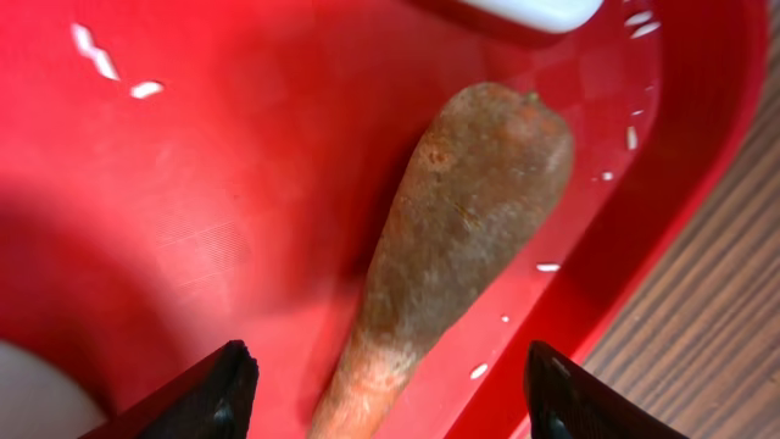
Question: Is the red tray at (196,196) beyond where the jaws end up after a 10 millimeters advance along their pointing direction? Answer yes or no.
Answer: yes

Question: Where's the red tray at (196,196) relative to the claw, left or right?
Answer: left

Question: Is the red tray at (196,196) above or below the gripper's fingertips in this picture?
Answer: above

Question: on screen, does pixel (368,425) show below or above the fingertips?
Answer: below

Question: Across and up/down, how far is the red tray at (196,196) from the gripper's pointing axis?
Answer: 49 millimeters to the left, then 33 millimeters up

